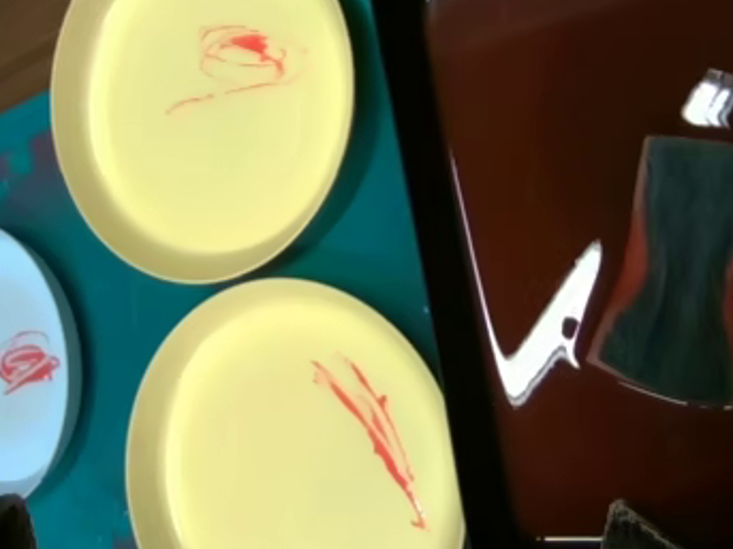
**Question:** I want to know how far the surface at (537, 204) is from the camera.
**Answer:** 29.9 centimeters.

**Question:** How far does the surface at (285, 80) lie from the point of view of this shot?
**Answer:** 33.7 centimeters.

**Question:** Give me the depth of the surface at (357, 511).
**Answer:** 32.1 centimeters.

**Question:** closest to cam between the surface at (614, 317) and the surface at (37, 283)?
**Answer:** The surface at (614, 317).

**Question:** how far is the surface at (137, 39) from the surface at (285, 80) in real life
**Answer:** 9.7 centimeters.

